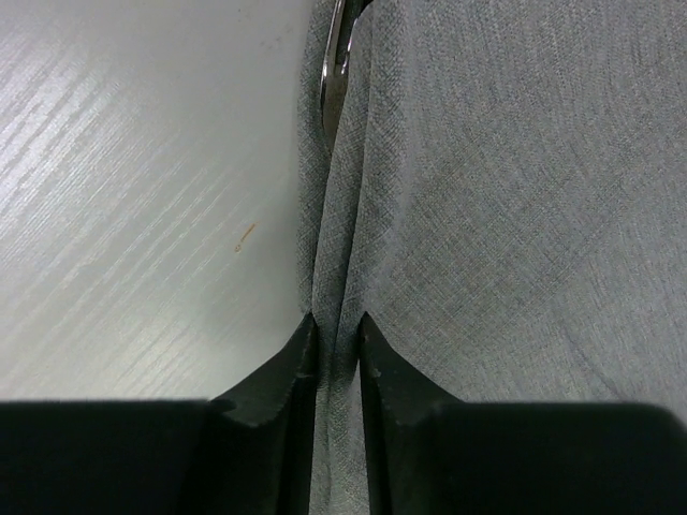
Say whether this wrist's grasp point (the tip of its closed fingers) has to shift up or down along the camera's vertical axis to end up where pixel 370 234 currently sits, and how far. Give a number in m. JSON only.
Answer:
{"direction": "up", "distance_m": 0.029}

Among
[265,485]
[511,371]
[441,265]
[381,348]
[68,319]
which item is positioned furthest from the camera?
[511,371]

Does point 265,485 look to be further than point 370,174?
No

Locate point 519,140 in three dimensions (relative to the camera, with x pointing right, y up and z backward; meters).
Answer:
(0.065, 0.043, -0.152)

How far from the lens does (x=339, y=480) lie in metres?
0.167

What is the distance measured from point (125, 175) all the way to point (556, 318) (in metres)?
0.179

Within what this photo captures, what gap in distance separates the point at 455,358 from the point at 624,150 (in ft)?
0.353

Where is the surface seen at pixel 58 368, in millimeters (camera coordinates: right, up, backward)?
(-90, -35, -132)

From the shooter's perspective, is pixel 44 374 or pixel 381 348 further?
pixel 44 374

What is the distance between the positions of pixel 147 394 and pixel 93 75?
0.101 metres

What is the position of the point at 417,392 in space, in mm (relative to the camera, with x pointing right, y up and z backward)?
(14, -25, -80)

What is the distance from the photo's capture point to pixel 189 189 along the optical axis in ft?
0.414

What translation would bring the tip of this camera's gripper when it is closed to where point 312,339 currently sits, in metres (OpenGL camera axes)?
(-0.007, -0.004, 0.023)

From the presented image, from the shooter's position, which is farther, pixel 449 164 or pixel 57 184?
pixel 449 164

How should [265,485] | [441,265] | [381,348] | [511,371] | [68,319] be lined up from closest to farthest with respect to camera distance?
1. [265,485]
2. [381,348]
3. [68,319]
4. [441,265]
5. [511,371]

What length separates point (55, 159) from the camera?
0.114 m

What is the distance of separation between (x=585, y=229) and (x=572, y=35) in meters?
0.075

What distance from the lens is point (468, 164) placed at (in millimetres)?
150

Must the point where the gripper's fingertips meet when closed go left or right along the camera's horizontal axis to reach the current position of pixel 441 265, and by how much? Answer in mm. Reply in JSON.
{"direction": "right", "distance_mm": 40}

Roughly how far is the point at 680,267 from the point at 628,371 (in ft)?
0.186

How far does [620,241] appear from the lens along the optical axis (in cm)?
18.2

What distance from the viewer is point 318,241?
0.462ft

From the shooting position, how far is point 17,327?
0.125 meters

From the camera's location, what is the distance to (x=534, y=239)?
16.8cm

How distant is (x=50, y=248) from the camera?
0.120 meters

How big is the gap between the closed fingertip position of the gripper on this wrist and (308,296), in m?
0.012

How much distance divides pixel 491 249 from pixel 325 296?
0.070m
